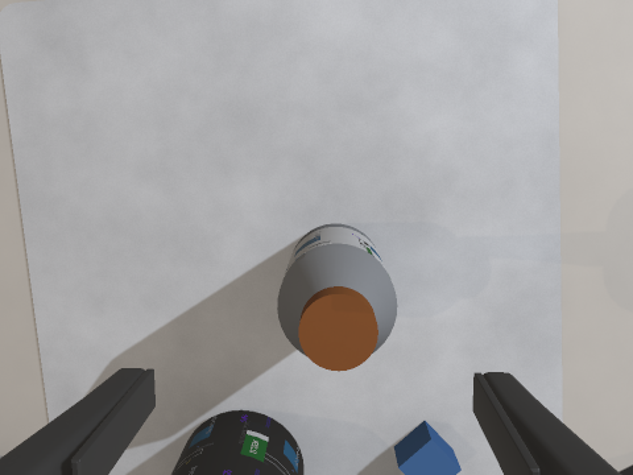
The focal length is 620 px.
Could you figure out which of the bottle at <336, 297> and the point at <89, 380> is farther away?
point at <89, 380>
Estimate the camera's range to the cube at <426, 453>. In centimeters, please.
34.8
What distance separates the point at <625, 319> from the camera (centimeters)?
36.2
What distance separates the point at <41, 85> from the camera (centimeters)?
34.8
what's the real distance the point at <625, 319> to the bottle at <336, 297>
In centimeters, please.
21.5
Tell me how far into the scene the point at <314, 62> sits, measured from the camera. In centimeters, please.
34.4
